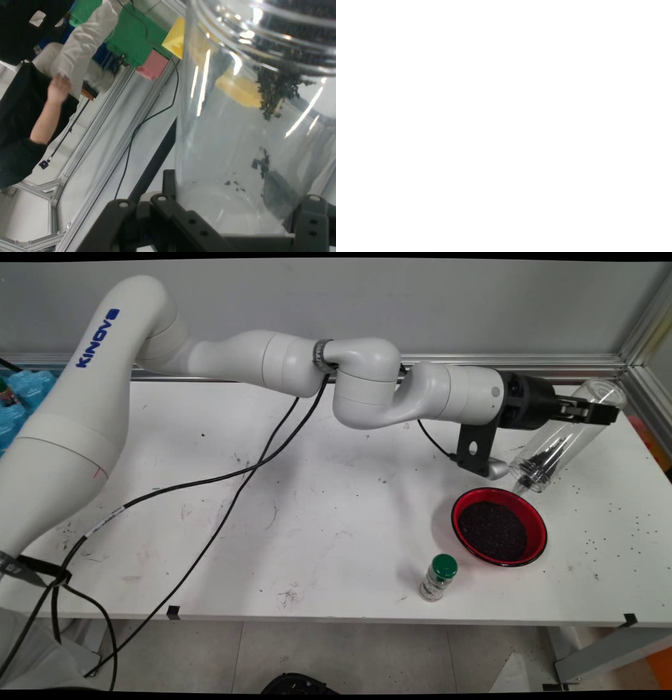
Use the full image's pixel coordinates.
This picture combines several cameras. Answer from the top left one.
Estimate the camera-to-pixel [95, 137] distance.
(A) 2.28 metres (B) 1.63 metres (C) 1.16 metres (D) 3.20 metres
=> D
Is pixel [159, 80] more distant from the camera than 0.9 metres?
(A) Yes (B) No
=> A
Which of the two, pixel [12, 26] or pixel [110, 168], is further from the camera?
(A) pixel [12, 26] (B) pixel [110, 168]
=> B
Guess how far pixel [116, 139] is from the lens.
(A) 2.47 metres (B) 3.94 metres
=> A
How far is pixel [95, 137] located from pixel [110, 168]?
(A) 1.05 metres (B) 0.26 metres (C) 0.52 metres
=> A
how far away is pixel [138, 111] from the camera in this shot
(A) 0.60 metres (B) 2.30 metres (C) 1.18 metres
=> B
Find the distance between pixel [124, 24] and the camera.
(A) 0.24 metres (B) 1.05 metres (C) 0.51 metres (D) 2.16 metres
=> D
